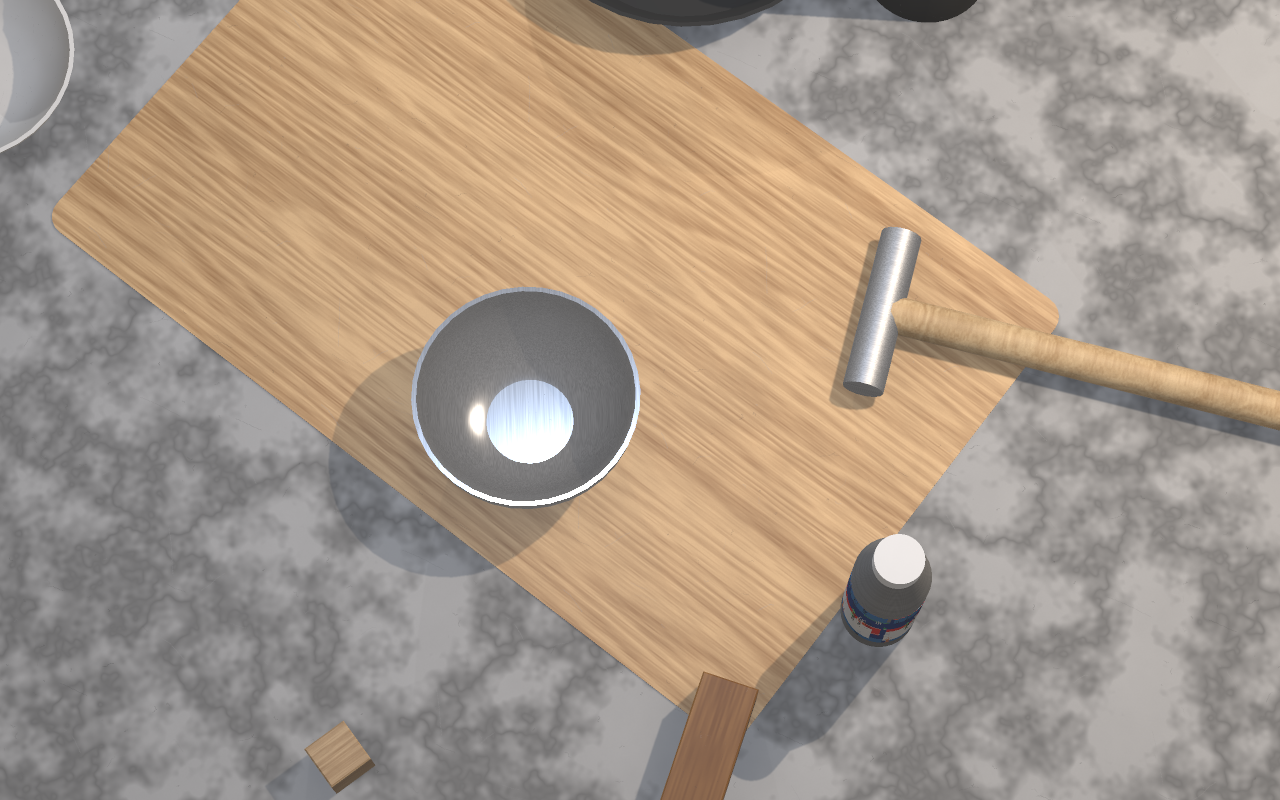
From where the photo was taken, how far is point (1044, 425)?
1.641m

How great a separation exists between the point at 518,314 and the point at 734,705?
28.9cm

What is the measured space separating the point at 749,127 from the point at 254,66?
1.114 feet

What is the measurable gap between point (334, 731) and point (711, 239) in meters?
0.410

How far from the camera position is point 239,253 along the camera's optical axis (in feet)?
5.496

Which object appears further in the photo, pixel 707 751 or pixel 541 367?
pixel 541 367

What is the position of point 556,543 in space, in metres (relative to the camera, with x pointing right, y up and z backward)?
(-0.054, -0.092, -1.618)

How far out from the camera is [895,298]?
163.9cm

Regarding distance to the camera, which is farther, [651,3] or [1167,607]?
[651,3]

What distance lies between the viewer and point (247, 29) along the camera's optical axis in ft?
5.650

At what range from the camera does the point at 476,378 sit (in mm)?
1639

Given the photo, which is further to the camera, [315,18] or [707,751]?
[315,18]

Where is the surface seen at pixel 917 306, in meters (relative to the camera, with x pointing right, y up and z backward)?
(0.181, 0.061, -1.638)

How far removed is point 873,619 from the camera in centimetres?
152.6

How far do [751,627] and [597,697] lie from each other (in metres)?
0.108

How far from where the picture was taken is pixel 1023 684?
1592mm

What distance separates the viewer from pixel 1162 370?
1.624 meters
